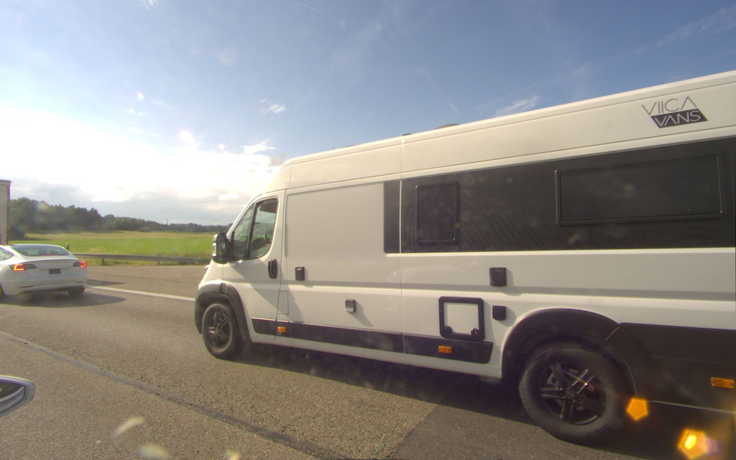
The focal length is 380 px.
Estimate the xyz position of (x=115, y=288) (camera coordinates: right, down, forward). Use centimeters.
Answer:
(-801, 158, 1190)

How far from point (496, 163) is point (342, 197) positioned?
5.05ft

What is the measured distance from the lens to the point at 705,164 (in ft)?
7.86

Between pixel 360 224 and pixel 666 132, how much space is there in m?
3.48

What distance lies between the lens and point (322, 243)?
401 cm

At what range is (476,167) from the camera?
3.18 metres

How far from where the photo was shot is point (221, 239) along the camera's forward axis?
4.64 m

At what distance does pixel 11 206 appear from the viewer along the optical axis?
16.2 meters

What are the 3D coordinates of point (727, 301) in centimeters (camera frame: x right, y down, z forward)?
(219, 38, 229)

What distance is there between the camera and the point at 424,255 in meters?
3.34

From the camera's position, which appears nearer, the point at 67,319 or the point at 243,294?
the point at 243,294

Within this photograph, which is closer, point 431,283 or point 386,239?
point 431,283

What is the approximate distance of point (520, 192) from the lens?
2938mm

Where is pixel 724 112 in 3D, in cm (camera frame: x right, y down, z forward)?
(224, -75, 237)

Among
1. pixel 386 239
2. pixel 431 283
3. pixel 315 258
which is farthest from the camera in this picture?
pixel 315 258

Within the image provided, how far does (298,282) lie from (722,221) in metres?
3.48

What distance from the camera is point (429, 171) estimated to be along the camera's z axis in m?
3.37

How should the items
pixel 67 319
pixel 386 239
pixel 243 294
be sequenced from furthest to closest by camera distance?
1. pixel 67 319
2. pixel 243 294
3. pixel 386 239

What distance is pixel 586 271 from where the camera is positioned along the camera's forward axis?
268cm

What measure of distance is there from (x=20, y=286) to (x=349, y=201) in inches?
389

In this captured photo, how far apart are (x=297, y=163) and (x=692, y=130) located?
346cm

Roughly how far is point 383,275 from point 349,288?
1.45 ft

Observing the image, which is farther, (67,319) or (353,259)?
(67,319)
